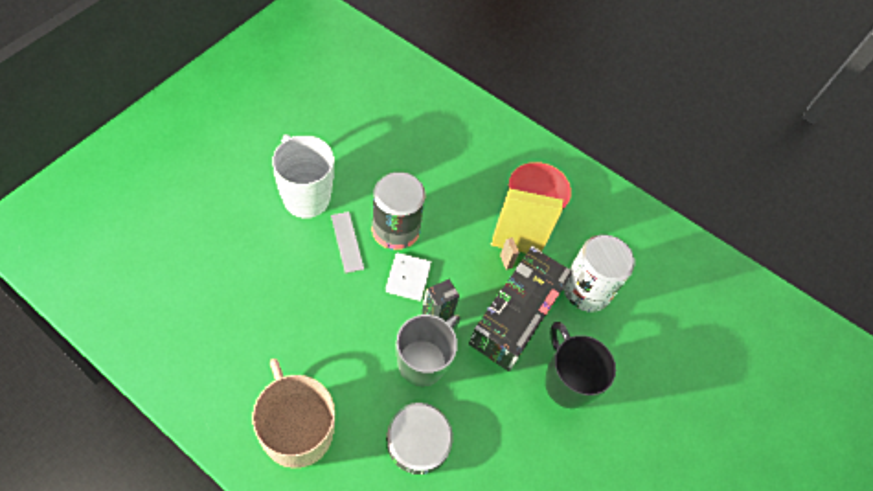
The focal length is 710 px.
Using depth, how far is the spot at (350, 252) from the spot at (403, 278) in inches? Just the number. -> 3.6
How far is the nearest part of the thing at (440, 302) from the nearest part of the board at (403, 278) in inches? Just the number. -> 0.7
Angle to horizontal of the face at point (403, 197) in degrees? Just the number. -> 0
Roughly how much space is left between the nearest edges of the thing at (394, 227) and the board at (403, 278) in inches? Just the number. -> 0.4
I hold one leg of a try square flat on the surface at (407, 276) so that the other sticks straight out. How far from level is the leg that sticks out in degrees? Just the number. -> 90
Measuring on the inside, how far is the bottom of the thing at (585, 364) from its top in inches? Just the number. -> 3.1
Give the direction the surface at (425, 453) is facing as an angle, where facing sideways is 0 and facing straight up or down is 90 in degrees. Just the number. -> 90
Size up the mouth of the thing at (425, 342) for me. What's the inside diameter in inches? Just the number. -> 2.9
